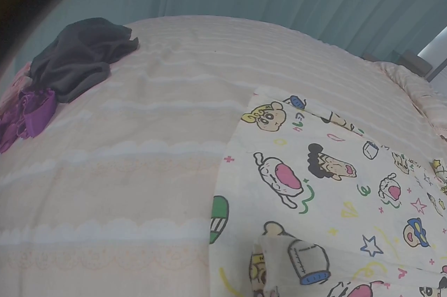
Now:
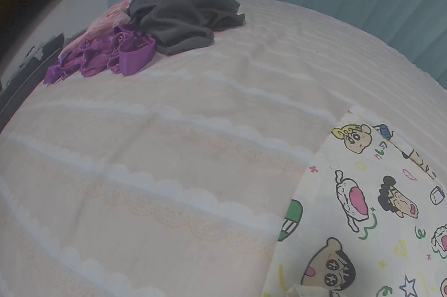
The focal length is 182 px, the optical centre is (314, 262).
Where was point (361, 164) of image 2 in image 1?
[280, 140]
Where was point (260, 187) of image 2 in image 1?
[177, 195]
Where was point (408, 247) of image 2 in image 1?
[356, 207]
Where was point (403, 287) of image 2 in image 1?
[364, 248]
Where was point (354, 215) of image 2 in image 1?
[287, 192]
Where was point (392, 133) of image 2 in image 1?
[304, 102]
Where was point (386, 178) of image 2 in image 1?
[311, 147]
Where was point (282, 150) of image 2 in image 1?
[192, 151]
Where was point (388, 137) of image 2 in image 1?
[302, 107]
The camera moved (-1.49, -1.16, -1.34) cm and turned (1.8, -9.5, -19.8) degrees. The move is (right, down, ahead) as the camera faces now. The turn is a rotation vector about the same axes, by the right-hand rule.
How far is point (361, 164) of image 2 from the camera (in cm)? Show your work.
In image 1: (280, 140)
Lens distortion: too large to triangulate
Depth ≈ 17.4 cm
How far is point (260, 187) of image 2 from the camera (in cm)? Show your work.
In image 1: (177, 195)
Lens distortion: too large to triangulate
Depth ≈ 13.4 cm
